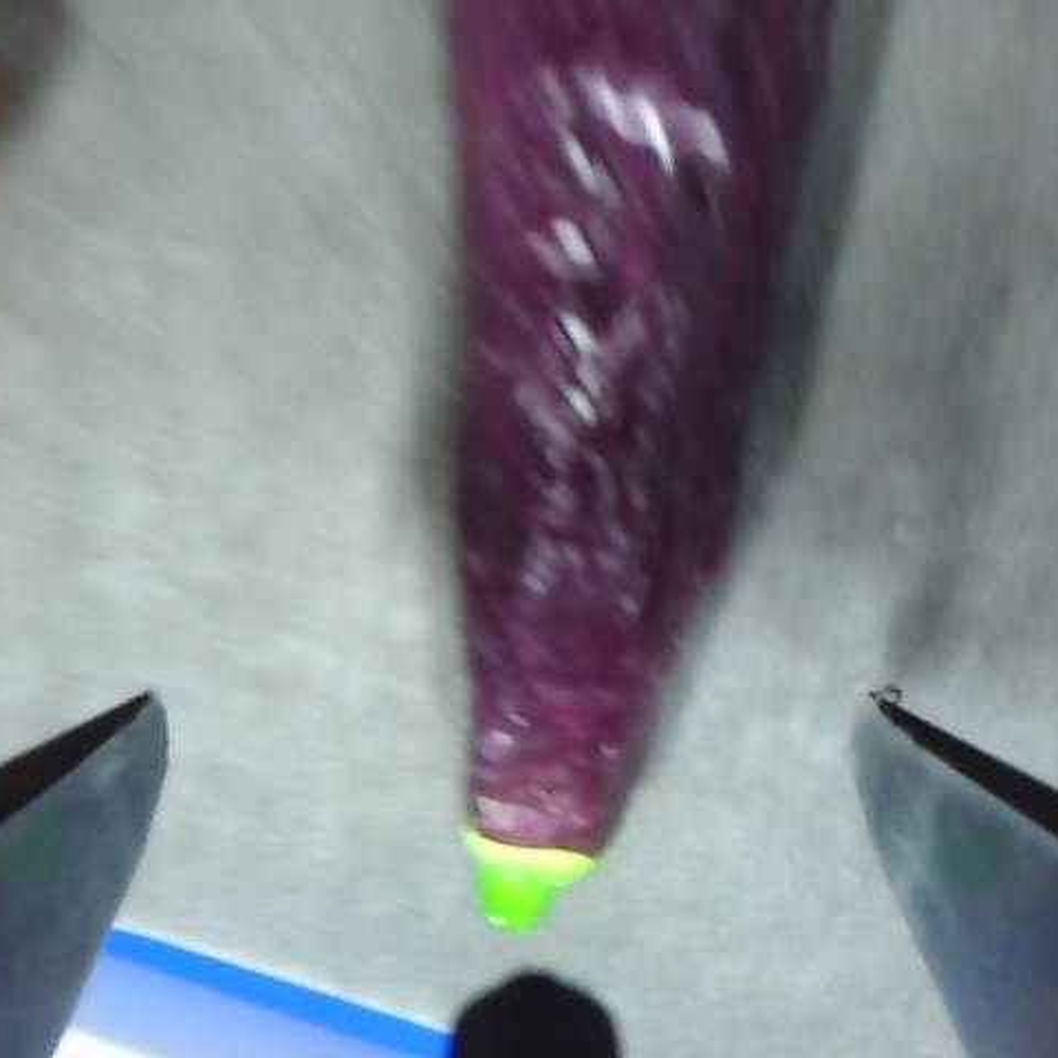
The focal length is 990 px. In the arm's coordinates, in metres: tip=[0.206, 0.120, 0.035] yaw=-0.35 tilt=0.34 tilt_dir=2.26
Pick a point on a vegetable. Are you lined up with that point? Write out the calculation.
Vegetable: at (631, 131)
Going straight down, the gripper lands at: (523, 713)
Offset right in the image ≈ 0.014 m
Offset up in the image ≈ 0.072 m
Image right, in the arm's axes = (cos(yaw), sin(yaw)) = (cos(-0.35), sin(-0.35)) = (0.939, -0.343)
Image up, in the arm's axes = (-sin(yaw), cos(yaw)) = (0.343, 0.939)
Move = offset right · image right + offset up · image up = 0.014 · (0.939, -0.343) + 0.072 · (0.343, 0.939) = (0.038, 0.063) m
New position = tip + move = (0.206, 0.120) + (0.038, 0.063) = (0.244, 0.183) m
Length of the move = √(0.038² + 0.063²) = 0.074 m
Lined up (within 0.02 m)? 0.074 ≥ 0.02, so no
